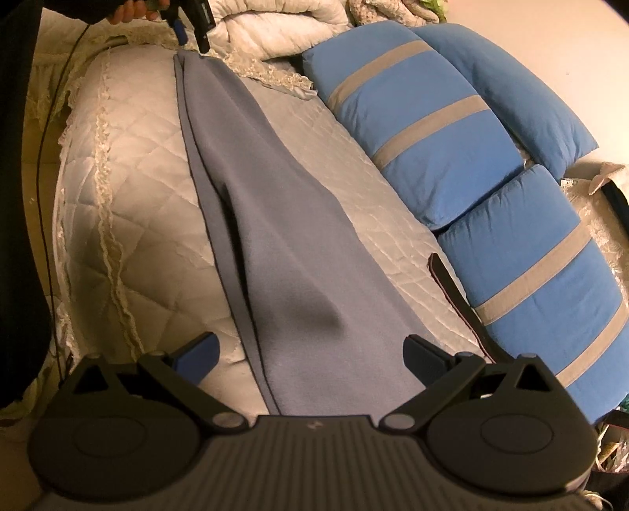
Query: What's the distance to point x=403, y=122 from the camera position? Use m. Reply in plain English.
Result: The z-distance from the camera to point x=403, y=122 is 0.58 m.
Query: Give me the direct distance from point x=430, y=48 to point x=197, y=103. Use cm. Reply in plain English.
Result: The segment joining point x=430, y=48 and point x=197, y=103 has a length of 65 cm.
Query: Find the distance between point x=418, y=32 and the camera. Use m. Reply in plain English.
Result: The depth of point x=418, y=32 is 0.65 m.
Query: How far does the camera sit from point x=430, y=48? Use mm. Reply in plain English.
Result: In camera coordinates, point x=430, y=48 has a depth of 565 mm.
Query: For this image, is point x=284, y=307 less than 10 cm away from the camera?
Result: Nope
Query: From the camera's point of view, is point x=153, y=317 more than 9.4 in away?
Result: Nope
